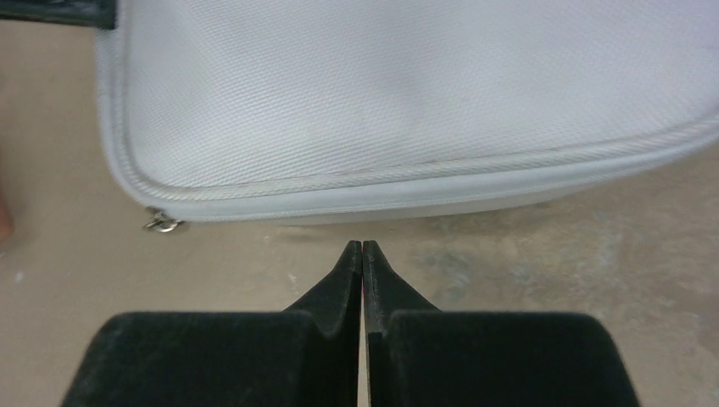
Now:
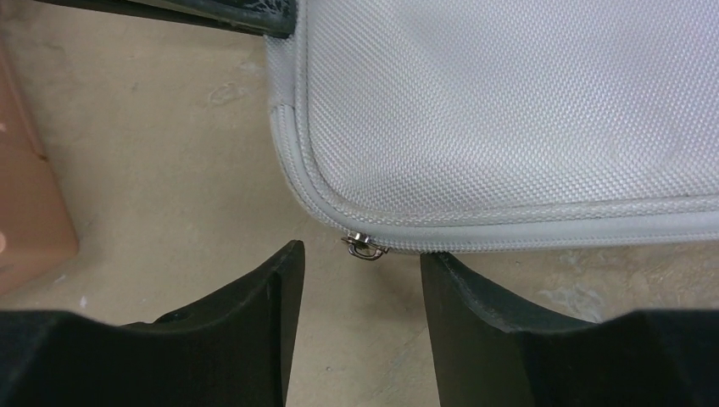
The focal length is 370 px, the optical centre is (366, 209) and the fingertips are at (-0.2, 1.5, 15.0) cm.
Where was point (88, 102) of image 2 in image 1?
[15, 94]
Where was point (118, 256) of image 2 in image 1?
[46, 234]
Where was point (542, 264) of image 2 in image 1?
[415, 232]
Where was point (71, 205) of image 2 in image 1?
[6, 190]
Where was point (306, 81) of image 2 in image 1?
[126, 70]
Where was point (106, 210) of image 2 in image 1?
[34, 193]
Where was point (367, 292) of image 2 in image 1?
[257, 260]
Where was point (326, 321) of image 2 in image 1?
[222, 288]
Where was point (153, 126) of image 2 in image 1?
[71, 114]
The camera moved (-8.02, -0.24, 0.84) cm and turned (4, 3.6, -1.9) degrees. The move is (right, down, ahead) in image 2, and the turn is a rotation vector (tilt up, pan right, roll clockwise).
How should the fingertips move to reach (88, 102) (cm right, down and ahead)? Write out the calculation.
In image 1: (15, 94)
Lens distortion: small
Corrected for the turn = (15, 94) rotated by (-4, -3.6, 1.9) degrees = (-20, 103)
Shift in x = -20 − 88 = -108 px
Pixels from centre = -20 − 366 = -386 px
Depth = (focal length × move right − pixels from centre × move ahead) ÷ shift = (370 × (-8.02) − (-386) × 0.84) ÷ (-108) = (-2967.4 − (-324.24)) ÷ (-108) = -2643.16 ÷ (-108) = 24.5 cm
Right of the camera ≈ -18.7 cm
Down from the camera ≈ -7.2 cm
From the fingertips = (right, down, depth) − fingertips = (-18.7, -7.2, 24.5) − (-0.2, 1.5, 15.0) = (-18.5, -8.7, 9.5) cm
Between the fingers? no
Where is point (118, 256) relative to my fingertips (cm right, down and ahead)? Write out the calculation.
In image 1: (46, 234)
Lens distortion: small
Corrected for the turn = (46, 234) rotated by (-4, -3.6, 1.9) degrees = (0, 251)
Shift in x = 0 − 118 = -118 px
Pixels from centre = 0 − 366 = -366 px
Depth = (focal length × move right − pixels from centre × move ahead) ÷ shift = (370 × (-8.02) − (-366) × 0.84) ÷ (-118) = (-2967.4 − (-307.44)) ÷ (-118) = -2659.96 ÷ (-118) = 22.5 cm
Right of the camera ≈ -15.3 cm
Down from the camera ≈ 2.9 cm
From the fingertips = (right, down, depth) − fingertips = (-15.3, 2.9, 22.5) − (-0.2, 1.5, 15.0) = (-15.1, 1.4, 7.5) cm
Between the fingers? no
